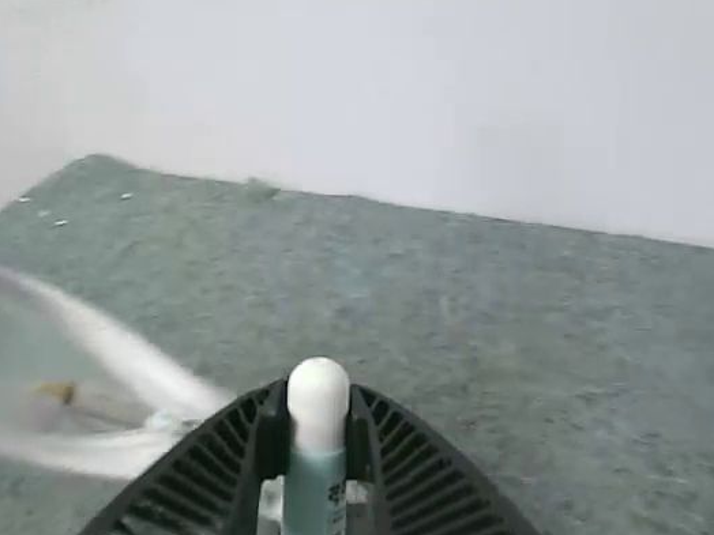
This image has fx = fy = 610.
distance point 583,207 and point 63,23
Give it in cm.
53.6 cm.

Tell me the distance between the camera and point 707,218. Give it in cm.
45.3 cm.

What's the length of the vector from point 245,151 to point 707,218 in cm?
41.0 cm.

Judging from the image, how far is point 707,104 from point 52,263 in cm?
55.3 cm.

